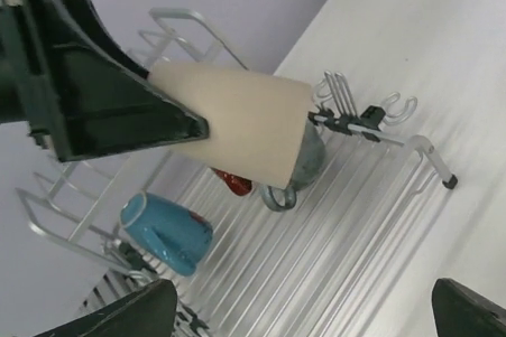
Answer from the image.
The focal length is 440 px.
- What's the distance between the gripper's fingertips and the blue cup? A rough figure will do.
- 45 cm
